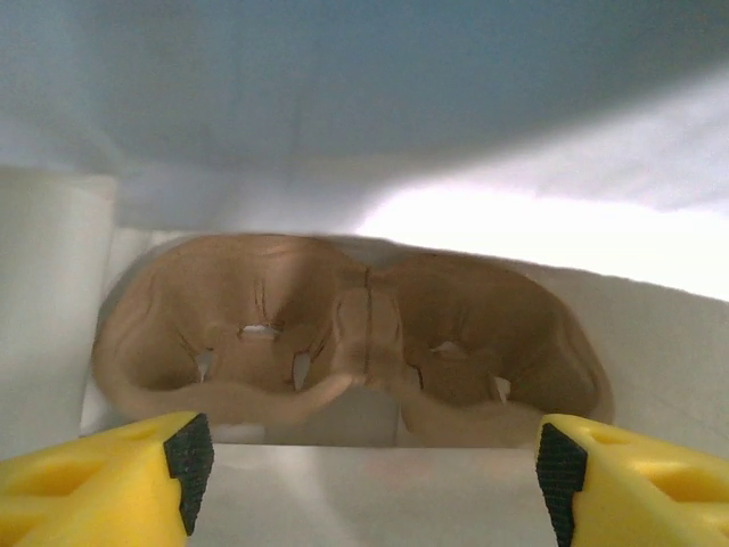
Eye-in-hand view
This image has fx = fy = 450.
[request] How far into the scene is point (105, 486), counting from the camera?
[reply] roughly 2.4 inches
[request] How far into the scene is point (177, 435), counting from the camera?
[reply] roughly 3.1 inches
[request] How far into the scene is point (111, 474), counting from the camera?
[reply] roughly 2.6 inches
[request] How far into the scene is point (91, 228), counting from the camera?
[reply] roughly 9.2 inches
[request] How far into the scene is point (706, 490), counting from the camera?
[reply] roughly 2.6 inches
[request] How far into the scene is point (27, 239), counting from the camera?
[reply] roughly 9.0 inches
